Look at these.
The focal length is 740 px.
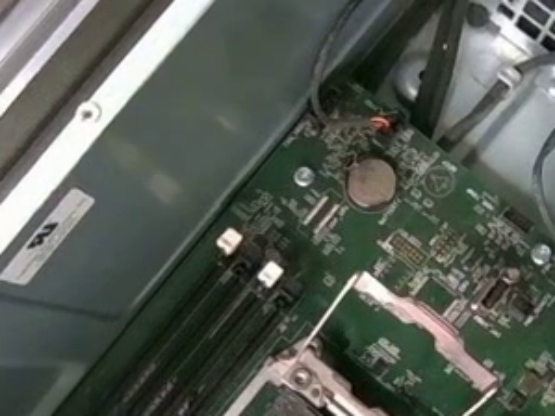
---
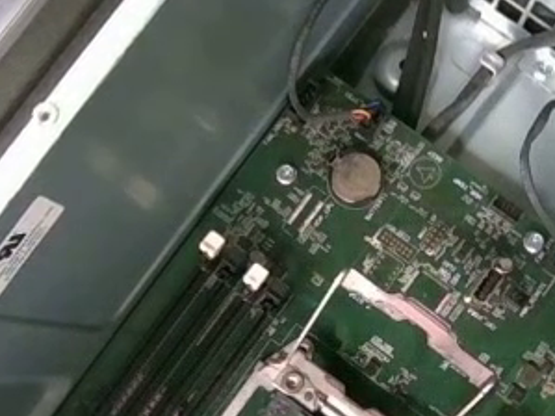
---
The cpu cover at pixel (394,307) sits 0.28 meters from the camera.
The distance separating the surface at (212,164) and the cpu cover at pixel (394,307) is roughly 0.09 meters.
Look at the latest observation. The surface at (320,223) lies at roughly 0.29 meters from the camera.
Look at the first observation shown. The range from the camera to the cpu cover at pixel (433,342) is 0.29 meters.
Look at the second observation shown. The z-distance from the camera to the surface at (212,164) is 0.28 meters.
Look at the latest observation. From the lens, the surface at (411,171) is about 0.29 meters away.
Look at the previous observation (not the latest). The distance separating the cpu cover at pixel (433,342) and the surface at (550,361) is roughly 0.05 meters.
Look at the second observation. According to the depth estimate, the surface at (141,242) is 0.26 meters from the camera.
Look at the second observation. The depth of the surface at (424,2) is 0.31 meters.
